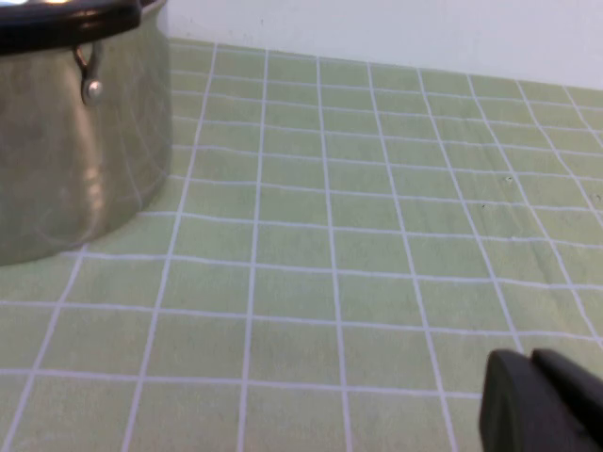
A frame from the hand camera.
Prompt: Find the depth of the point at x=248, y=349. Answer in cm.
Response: 28.8 cm.

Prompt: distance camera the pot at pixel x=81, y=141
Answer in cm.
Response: 28.1 cm.

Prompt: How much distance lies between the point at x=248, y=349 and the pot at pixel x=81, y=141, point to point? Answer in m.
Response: 0.131 m.

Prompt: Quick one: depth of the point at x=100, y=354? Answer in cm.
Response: 27.5 cm.

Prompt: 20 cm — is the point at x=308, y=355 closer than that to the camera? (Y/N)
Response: N.

